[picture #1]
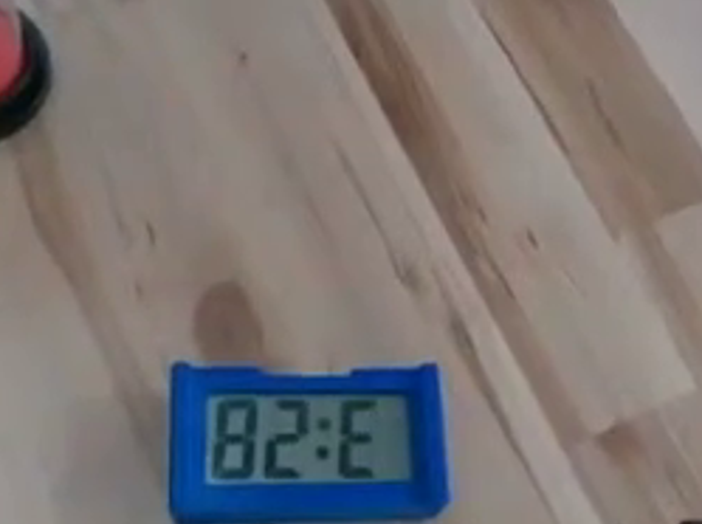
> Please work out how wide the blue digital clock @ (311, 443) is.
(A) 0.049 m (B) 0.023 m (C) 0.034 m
C
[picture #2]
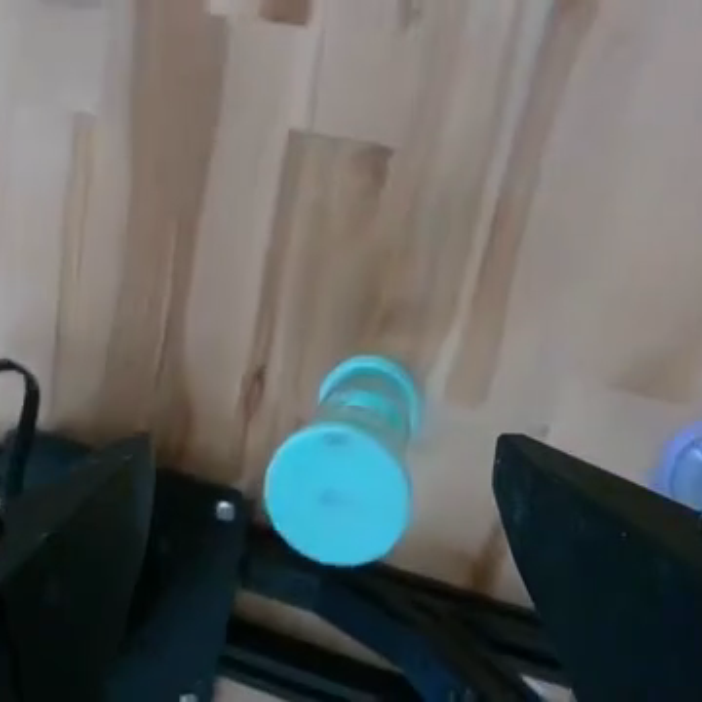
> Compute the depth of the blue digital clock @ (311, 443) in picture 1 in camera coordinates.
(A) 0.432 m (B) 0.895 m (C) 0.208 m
C
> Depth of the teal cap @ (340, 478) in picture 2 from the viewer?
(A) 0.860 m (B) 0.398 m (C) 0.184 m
C
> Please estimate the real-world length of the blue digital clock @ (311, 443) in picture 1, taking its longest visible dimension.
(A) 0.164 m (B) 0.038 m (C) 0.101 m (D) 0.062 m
D
